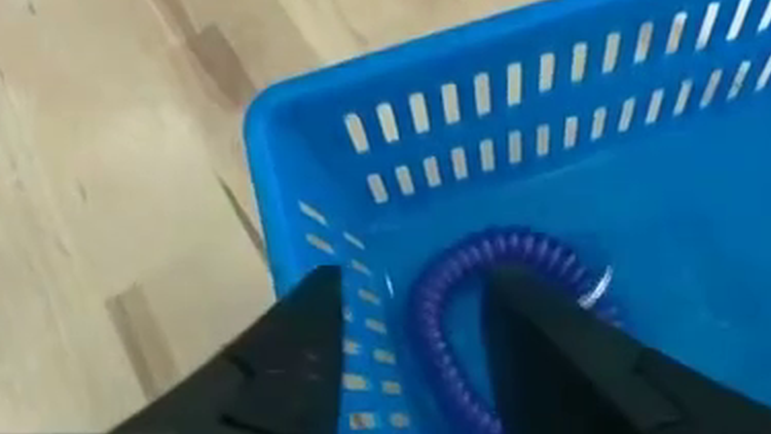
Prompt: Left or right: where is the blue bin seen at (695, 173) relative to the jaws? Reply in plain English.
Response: The lateral correction needed for the blue bin seen at (695, 173) is to the right.

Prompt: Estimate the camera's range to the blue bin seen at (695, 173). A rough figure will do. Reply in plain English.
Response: The blue bin seen at (695, 173) appears at a camera distance of 17 centimeters.

